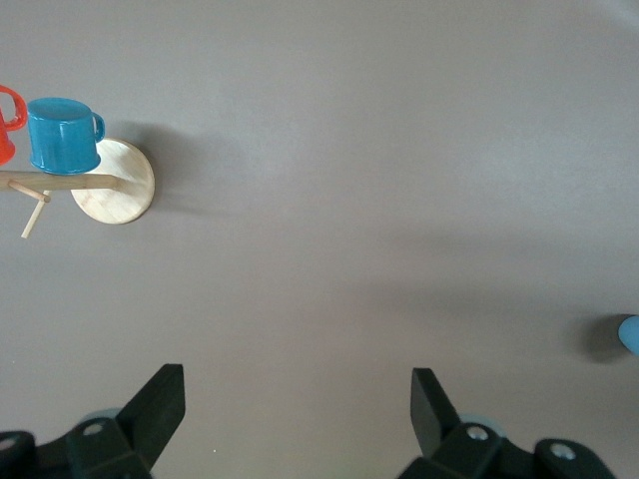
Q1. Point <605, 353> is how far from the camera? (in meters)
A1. 0.620

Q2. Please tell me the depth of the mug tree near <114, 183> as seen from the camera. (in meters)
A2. 0.576

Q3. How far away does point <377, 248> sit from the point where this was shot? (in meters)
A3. 0.602

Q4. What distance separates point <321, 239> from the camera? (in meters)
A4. 0.602

